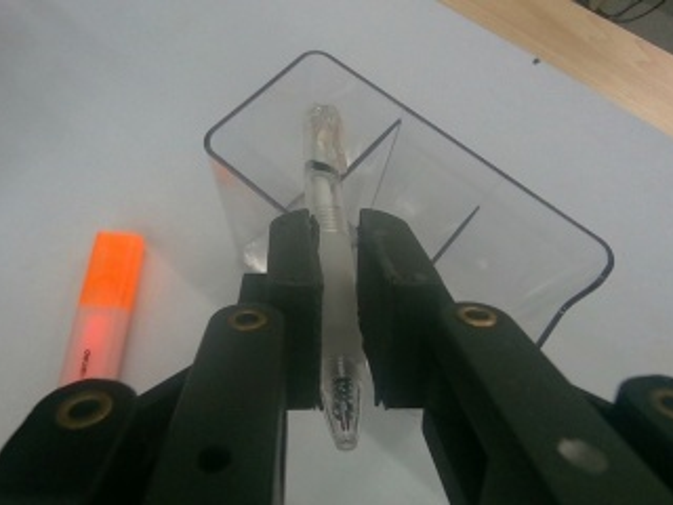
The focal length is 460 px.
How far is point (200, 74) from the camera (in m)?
0.295
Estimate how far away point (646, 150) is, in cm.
28.3
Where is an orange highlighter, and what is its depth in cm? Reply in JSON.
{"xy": [93, 358], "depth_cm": 20.9}
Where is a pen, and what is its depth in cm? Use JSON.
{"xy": [335, 356], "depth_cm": 8.8}
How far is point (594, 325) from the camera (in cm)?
23.9
